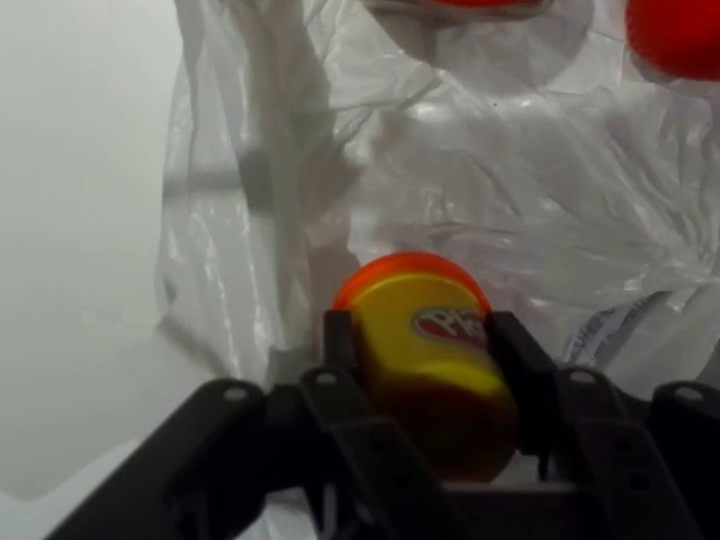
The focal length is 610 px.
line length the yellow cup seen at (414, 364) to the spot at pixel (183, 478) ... 6.1 centimetres
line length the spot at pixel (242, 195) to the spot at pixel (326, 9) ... 8.0 centimetres
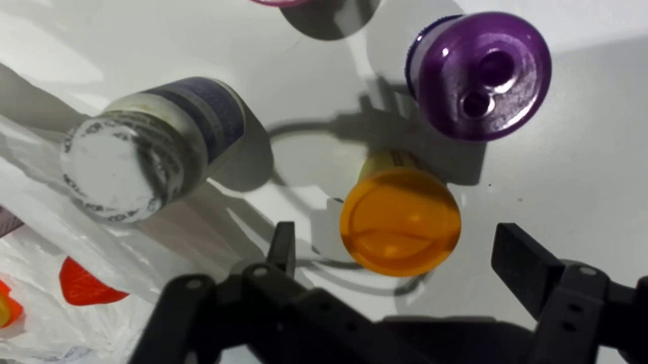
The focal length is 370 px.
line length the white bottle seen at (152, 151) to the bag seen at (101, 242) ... 6.9 centimetres
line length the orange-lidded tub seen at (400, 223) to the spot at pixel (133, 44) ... 16.6 centimetres
